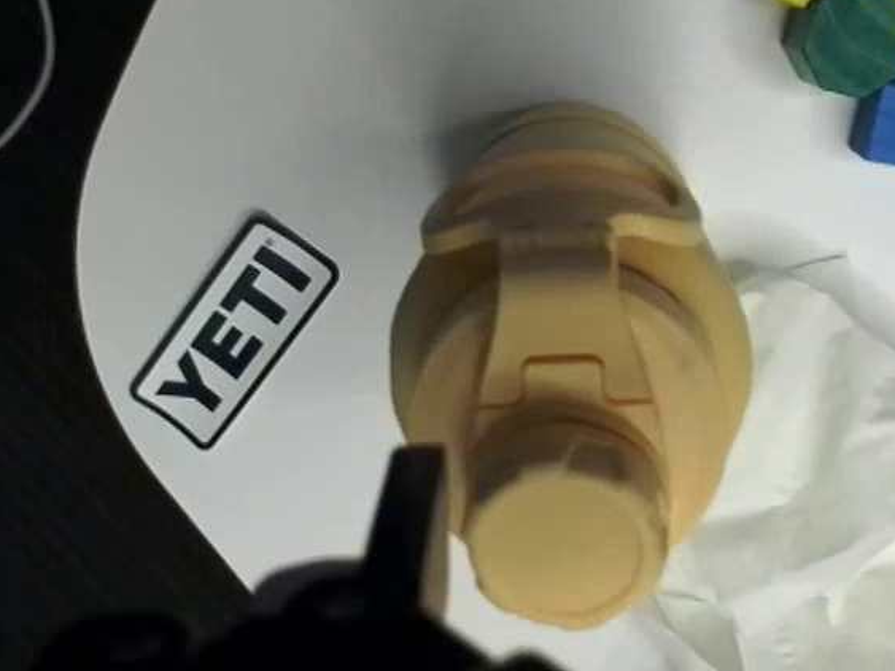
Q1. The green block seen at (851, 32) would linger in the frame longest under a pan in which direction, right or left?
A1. right

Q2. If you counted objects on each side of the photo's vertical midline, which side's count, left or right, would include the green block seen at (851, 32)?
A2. right

